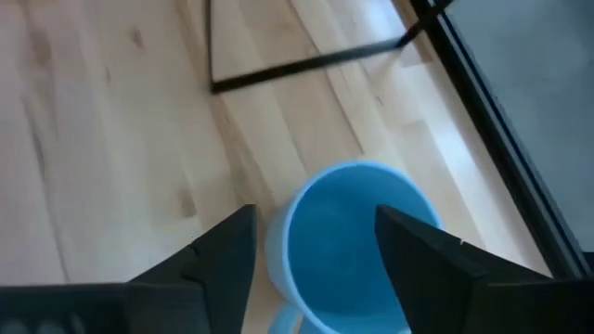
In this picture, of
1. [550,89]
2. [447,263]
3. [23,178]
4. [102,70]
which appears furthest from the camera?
[550,89]

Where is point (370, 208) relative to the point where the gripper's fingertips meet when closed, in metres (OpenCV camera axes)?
(0.041, 0.012, 0.096)

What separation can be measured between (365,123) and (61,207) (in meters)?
0.237

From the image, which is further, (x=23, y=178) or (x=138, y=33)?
(x=138, y=33)

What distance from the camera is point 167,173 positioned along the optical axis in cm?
21.9

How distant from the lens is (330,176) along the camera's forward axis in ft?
0.571

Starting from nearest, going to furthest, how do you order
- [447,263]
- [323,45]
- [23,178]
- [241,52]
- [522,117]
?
[447,263] → [23,178] → [241,52] → [323,45] → [522,117]

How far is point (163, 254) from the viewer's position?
20.3 cm

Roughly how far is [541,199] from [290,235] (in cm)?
23.6

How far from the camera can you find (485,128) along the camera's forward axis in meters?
0.288

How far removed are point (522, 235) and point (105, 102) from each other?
372mm

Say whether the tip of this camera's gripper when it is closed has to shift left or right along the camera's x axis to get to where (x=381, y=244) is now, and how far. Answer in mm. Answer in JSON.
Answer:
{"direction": "right", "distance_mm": 19}

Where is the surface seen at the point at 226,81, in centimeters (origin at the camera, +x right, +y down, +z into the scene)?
(-5.7, -6.9, 24.9)

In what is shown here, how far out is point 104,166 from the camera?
210 mm

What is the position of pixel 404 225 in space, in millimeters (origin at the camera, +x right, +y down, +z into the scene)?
(32, 18, 88)

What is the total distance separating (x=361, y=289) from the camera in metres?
0.216

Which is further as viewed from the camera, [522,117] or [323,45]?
[522,117]

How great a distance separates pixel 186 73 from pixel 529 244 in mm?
338

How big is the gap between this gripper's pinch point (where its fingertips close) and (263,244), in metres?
0.124

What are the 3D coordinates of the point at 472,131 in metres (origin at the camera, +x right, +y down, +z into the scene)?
(0.175, -0.032, 0.295)

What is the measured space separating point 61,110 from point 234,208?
0.142m

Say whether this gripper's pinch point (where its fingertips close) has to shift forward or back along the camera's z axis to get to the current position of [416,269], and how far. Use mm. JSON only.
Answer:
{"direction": "back", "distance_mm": 28}

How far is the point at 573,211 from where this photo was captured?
1375mm

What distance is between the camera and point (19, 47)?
22.0 cm

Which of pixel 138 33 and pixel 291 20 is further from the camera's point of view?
pixel 291 20

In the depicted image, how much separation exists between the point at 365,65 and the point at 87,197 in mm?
253

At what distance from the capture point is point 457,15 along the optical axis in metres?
1.567
